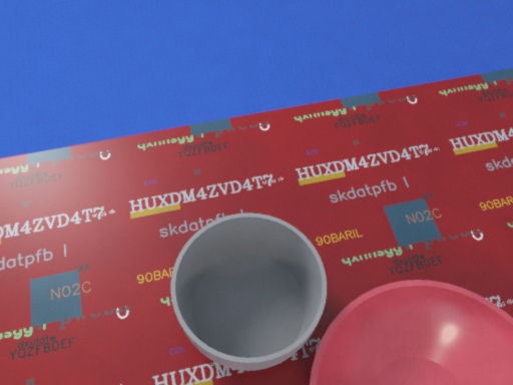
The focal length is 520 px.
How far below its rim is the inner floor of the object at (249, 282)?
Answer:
5.9 centimeters
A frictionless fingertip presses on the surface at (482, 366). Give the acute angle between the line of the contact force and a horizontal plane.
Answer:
55°
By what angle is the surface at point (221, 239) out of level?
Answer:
85°
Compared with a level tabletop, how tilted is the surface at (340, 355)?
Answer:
44°
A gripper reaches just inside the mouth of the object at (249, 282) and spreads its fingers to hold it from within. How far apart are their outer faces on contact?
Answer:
10.6 centimeters
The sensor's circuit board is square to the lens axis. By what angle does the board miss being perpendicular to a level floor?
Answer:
61°
